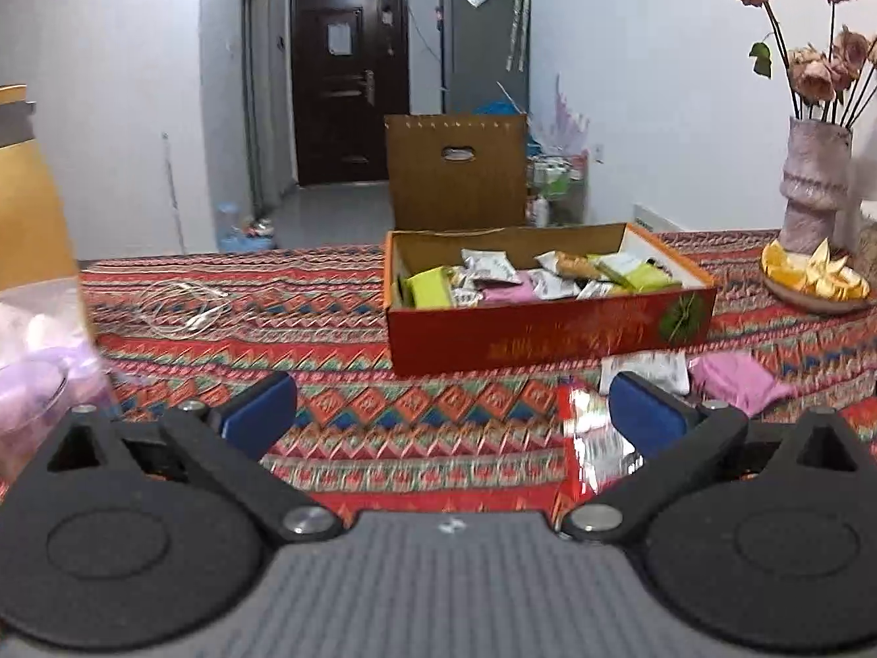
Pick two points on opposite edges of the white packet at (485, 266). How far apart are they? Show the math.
Real span ≈ 6.0 cm
Edge pixels: (465, 265), (515, 269)
Span in pixels = sqrt((515 - 465)^2 + (269 - 265)^2) = 50 px
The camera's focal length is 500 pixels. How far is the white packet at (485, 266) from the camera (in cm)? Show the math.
Depth = focal length * real span / span in pixels = 500 * 6.0 / 50 = 60.0 cm
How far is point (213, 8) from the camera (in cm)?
248.3
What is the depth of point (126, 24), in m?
2.19
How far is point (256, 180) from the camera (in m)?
3.71
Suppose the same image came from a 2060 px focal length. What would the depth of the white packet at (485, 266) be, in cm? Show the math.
Depth = focal length * real span / span in pixels = 2060 * 6.0 / 50 = 247.2 cm
